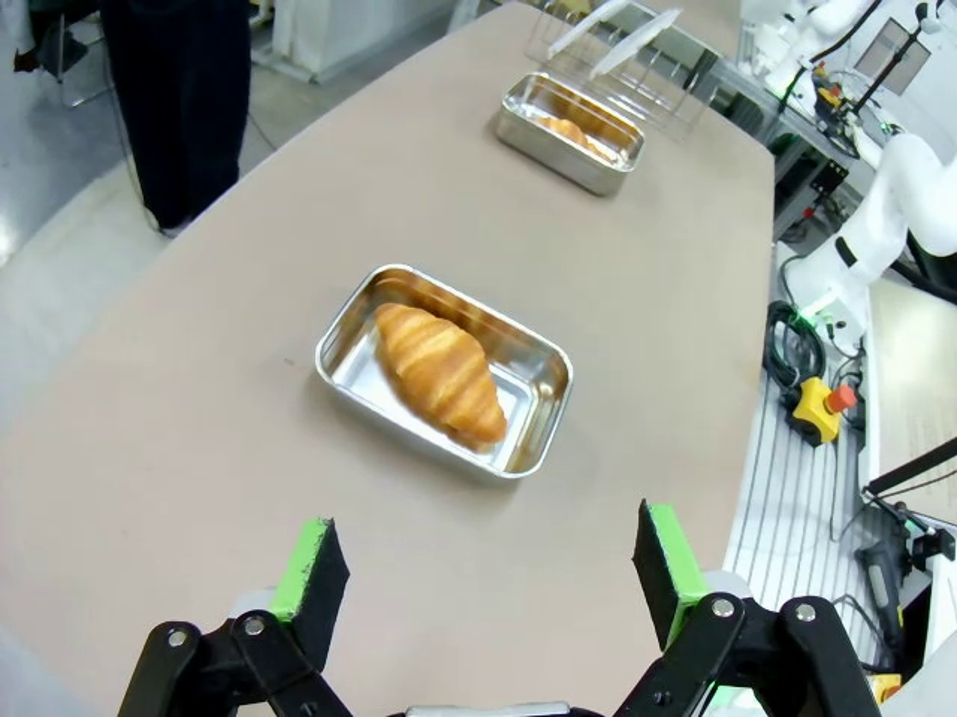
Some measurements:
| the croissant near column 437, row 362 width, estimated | 2.8 in. |
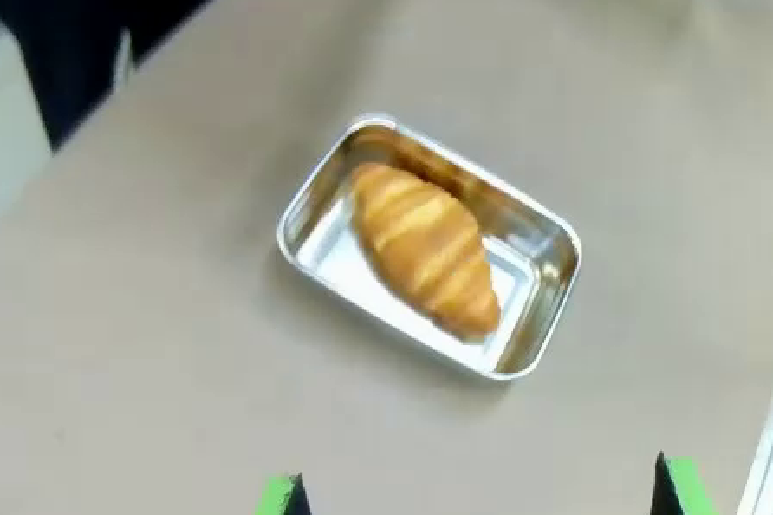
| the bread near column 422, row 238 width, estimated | 2.9 in. |
